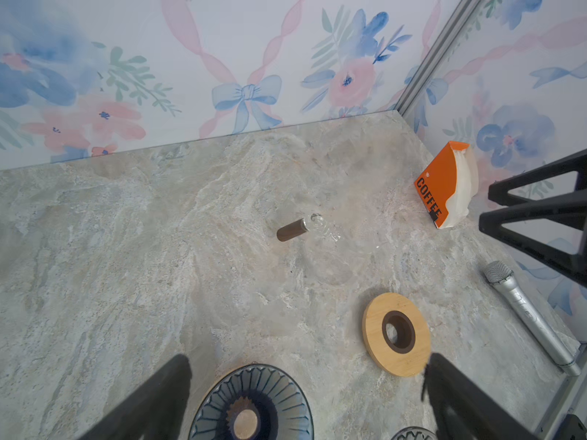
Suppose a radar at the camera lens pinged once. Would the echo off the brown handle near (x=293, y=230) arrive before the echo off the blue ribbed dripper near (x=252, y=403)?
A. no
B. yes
A
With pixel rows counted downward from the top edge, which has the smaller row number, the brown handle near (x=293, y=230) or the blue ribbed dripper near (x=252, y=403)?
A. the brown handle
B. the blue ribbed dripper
A
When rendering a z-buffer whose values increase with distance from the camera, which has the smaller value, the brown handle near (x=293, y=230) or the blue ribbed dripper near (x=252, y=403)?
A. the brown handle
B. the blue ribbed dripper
B
